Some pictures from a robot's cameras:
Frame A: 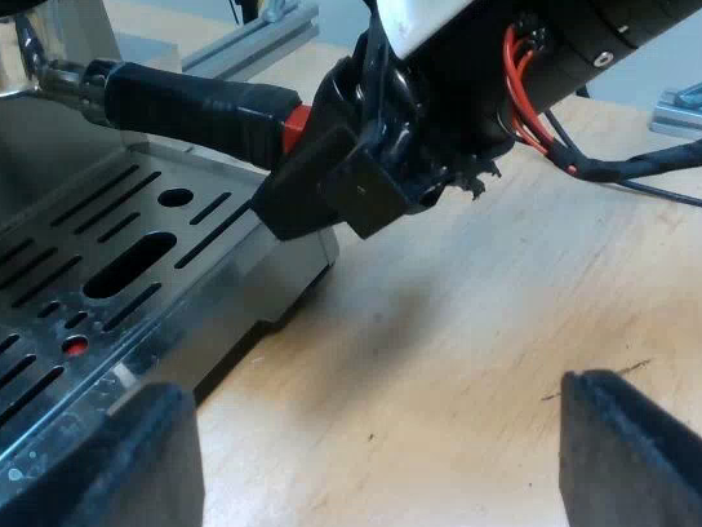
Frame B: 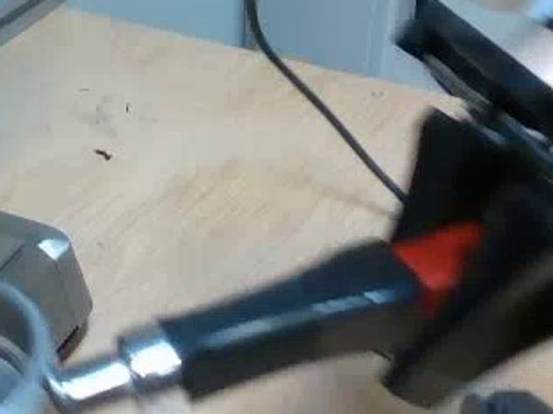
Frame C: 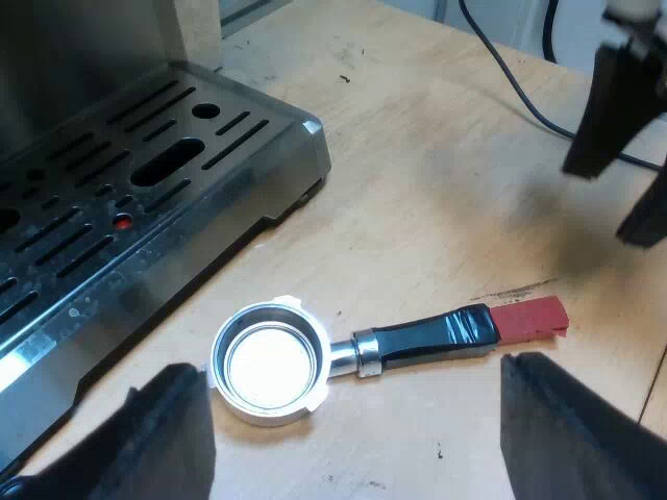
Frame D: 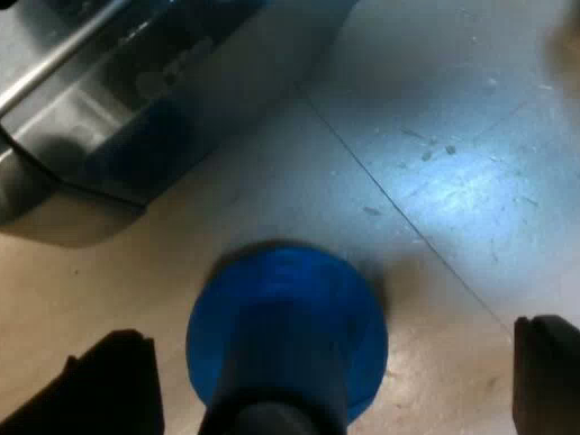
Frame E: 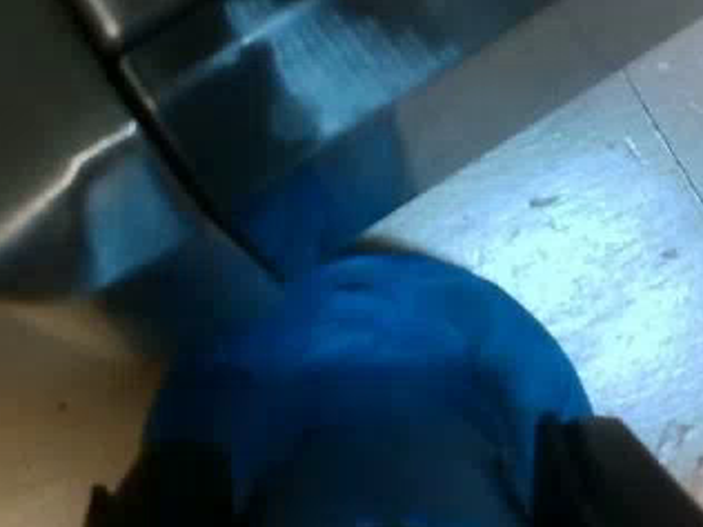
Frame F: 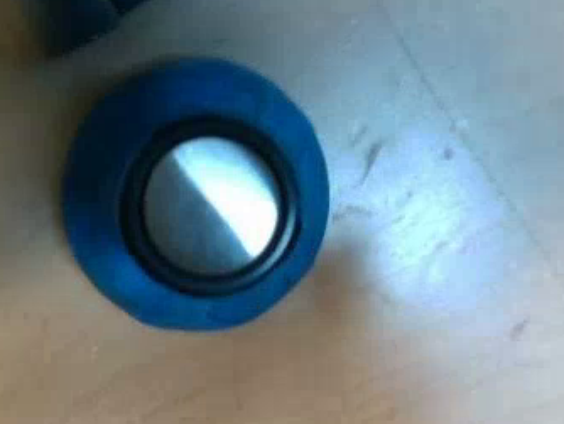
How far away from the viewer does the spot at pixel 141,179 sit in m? Its depth is about 0.19 m.
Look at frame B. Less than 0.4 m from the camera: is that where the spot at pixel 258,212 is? Nope.
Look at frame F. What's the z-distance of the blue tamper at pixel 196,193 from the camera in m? Roughly 0.19 m.
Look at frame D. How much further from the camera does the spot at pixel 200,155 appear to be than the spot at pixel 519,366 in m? Something like 0.05 m.
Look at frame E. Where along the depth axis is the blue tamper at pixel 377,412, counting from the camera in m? 0.12 m.
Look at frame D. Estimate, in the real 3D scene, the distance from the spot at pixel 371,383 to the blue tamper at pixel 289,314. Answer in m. Around 0.03 m, point to point.
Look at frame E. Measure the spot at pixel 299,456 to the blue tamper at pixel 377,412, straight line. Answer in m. About 0.01 m apart.
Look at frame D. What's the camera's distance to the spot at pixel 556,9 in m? Approximately 0.17 m.
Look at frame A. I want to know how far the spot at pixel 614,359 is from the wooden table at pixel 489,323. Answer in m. Looks like 0.07 m.
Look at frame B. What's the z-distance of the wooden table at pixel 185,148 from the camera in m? That's 0.62 m.
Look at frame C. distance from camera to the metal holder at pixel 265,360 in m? I'd estimate 0.35 m.
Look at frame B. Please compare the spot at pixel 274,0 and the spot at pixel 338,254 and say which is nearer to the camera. The spot at pixel 338,254 is the nearer one.
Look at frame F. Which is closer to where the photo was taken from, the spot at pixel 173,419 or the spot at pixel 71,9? Pretty sure it's the spot at pixel 71,9.
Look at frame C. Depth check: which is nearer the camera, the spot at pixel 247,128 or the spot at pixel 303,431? Pretty sure it's the spot at pixel 303,431.
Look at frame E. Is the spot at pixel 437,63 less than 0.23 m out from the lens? Yep.
